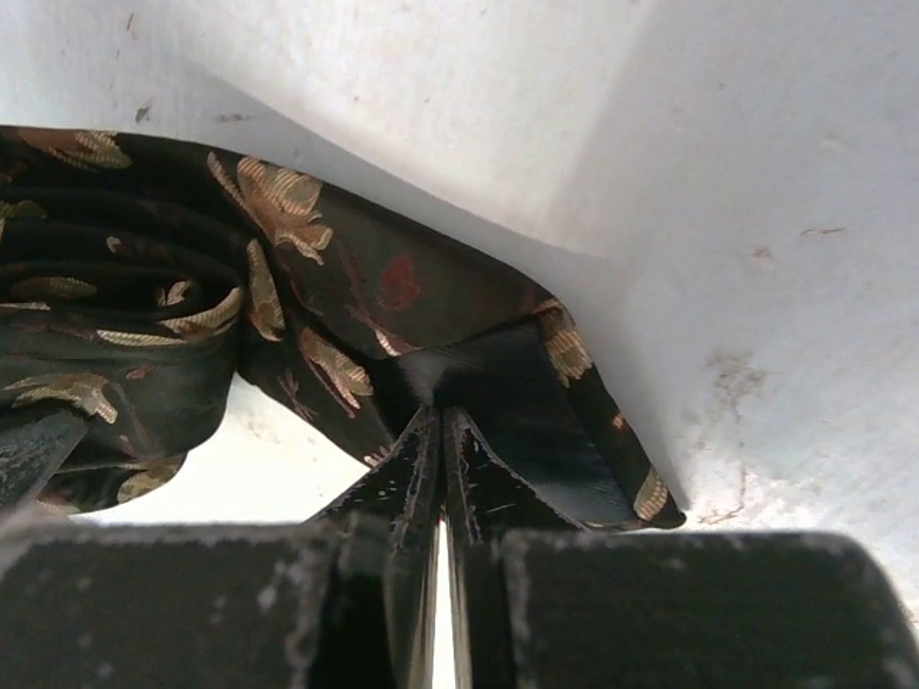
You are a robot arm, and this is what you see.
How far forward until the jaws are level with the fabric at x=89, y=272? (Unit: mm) roughly 21 mm
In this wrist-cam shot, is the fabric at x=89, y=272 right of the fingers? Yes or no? no
